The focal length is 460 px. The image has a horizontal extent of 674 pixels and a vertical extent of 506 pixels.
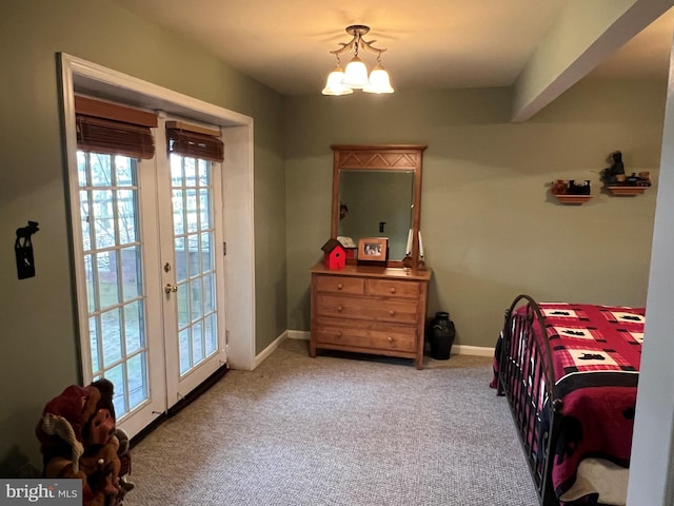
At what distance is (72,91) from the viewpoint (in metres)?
1.96

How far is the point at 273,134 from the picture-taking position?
13.5ft

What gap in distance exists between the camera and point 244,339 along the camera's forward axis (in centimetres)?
380

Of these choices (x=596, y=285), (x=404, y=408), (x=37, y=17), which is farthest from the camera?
(x=596, y=285)

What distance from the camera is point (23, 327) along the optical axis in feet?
5.95

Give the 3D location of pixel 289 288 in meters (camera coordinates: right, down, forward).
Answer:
(-0.47, 0.35, 4.59)

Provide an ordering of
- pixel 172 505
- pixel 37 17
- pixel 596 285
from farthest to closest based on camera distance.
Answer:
pixel 596 285 → pixel 172 505 → pixel 37 17

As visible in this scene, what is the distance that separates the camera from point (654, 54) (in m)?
2.94

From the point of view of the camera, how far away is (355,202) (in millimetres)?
4309

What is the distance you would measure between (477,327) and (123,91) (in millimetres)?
3379

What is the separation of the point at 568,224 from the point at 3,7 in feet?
12.9

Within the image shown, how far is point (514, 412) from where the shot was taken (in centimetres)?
283

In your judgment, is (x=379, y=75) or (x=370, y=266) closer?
(x=379, y=75)

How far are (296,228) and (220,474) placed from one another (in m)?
2.50

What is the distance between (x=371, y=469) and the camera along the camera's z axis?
2508 millimetres

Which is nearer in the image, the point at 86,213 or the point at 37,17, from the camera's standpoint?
the point at 37,17

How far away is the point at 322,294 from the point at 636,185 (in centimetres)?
268

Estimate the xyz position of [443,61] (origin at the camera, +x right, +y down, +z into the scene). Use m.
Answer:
(0.72, -1.29, 3.14)

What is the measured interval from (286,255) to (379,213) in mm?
1005

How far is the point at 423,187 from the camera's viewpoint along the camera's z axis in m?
4.16

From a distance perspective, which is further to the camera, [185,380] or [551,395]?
[185,380]

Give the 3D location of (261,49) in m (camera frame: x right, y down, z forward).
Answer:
(-0.47, -1.26, 2.87)

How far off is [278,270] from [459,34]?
8.50ft
